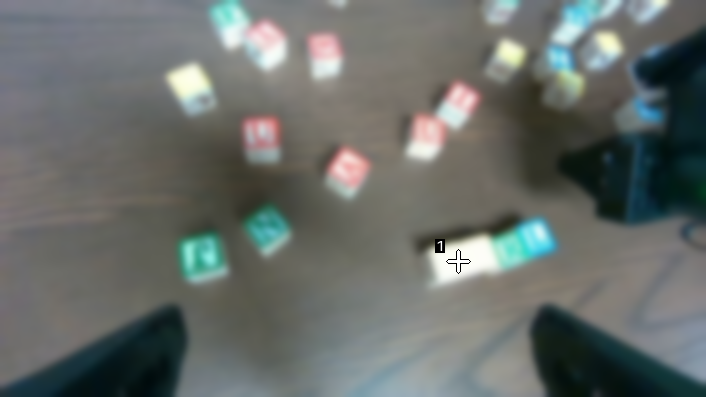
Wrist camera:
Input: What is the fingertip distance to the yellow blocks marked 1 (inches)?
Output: Roughly 8.9 in
